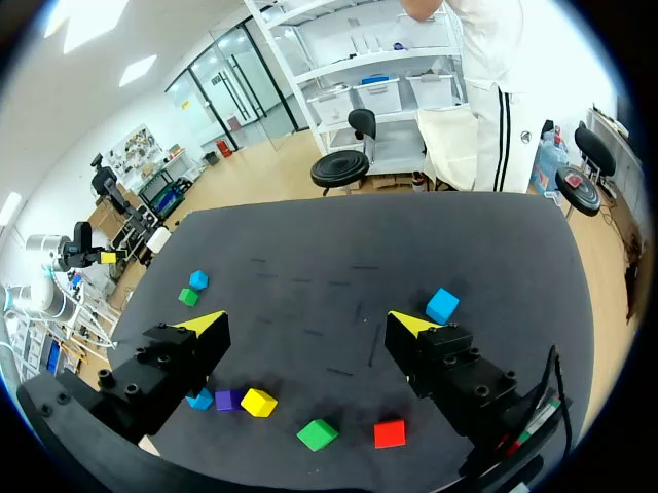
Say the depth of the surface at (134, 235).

Approximately 2.69 m

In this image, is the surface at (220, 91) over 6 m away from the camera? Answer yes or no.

No

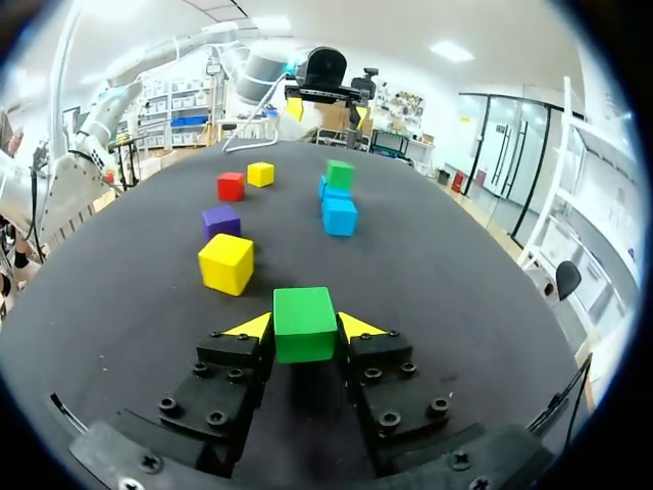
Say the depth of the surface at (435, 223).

Approximately 0.31 m

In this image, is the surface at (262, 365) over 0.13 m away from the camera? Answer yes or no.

No

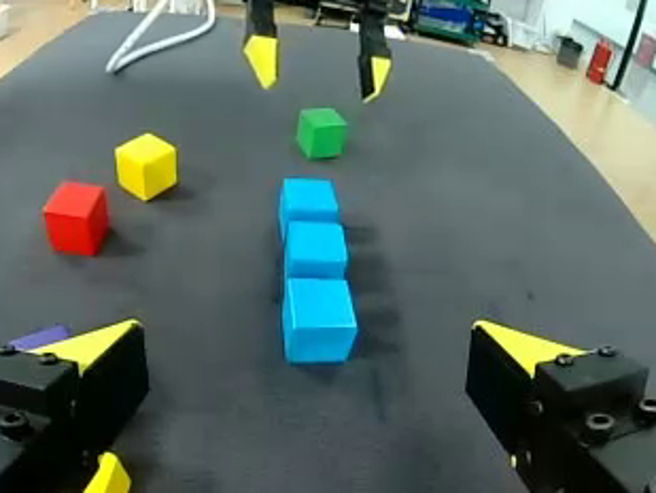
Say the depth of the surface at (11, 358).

Approximately 0.07 m

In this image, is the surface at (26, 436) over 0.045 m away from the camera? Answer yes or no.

Yes

